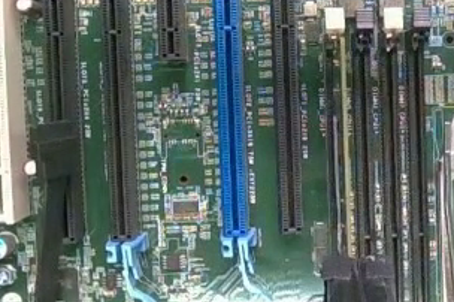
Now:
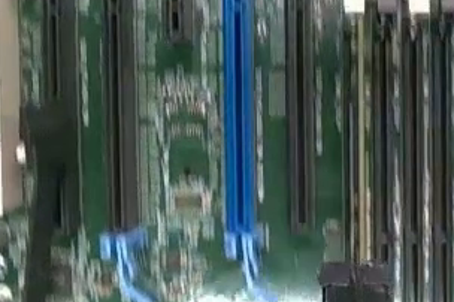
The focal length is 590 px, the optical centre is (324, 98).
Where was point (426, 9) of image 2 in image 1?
[400, 26]
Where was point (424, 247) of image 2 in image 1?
[404, 241]
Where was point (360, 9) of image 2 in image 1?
[340, 26]
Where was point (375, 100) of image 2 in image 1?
[356, 110]
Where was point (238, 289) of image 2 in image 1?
[234, 287]
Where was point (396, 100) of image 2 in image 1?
[375, 109]
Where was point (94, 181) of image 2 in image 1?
[97, 191]
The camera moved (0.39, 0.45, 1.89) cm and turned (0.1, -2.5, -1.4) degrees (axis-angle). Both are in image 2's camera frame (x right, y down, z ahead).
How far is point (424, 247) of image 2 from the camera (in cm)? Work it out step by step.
Match in image 1: (404, 241)
Lens distortion: small
With the camera's turn undone = (404, 241) rotated by (-0.1, 2.5, 1.4) degrees = (427, 245)
Parallax in x = 427 − 424 = 3 px, too small to triangulate
Depth by eye ≈ 20.5 cm
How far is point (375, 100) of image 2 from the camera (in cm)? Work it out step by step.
Match in image 1: (356, 110)
Lens distortion: small
With the camera's turn undone = (356, 110) rotated by (-0.1, 2.5, 1.4) degrees = (382, 112)
Parallax in y = 112 − 100 = 12 px
Pixels from centre = 112 − 98 = 14 px
Depth = (focal length × move down − pixels from centre × move ahead) ÷ parallax = (590 × 0.45 − 14 × 1.89) ÷ 12 = (265.5 − 26.46) ÷ 12 = 239.04 ÷ 12 = 19.9 cm
